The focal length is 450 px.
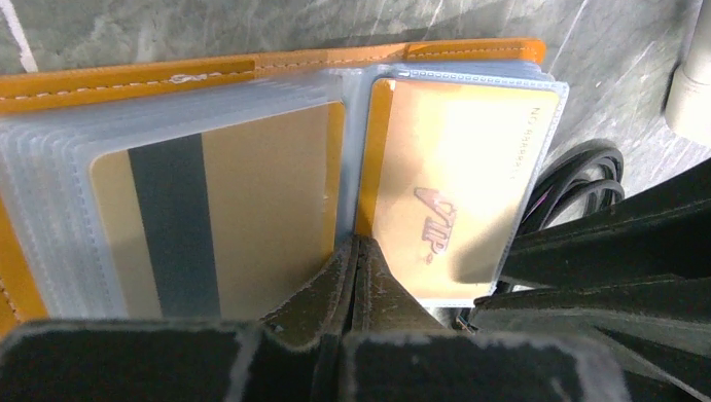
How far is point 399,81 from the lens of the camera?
115mm

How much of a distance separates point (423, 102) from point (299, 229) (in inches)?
1.86

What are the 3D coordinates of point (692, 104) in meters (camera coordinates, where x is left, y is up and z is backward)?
(-0.200, 0.057, -0.249)

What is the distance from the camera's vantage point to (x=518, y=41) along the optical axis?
0.14 meters

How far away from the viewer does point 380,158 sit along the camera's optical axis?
129mm

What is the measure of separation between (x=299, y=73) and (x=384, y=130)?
2.9 centimetres

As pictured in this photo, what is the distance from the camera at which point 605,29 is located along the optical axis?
183 mm

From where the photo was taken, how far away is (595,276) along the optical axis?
0.507ft

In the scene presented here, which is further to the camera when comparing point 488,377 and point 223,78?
point 223,78

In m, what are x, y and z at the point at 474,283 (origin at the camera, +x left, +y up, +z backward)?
(-0.044, -0.031, -0.163)

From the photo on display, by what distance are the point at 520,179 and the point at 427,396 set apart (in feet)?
0.39

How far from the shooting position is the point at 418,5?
0.12m

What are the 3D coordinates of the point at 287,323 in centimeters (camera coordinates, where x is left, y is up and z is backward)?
(1.2, -2.1, -7.8)

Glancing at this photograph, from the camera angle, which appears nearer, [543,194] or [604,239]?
[604,239]

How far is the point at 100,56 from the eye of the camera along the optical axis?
0.273ft

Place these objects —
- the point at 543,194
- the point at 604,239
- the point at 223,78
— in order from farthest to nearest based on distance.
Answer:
the point at 543,194, the point at 604,239, the point at 223,78

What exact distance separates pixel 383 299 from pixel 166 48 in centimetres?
6.6

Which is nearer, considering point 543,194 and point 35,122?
point 35,122

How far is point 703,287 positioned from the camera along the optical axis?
11.0cm

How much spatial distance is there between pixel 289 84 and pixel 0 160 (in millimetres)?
55

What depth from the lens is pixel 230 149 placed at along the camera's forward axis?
0.292 feet

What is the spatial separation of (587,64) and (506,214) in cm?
9.4

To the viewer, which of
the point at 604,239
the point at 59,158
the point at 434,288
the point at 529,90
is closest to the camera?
the point at 59,158
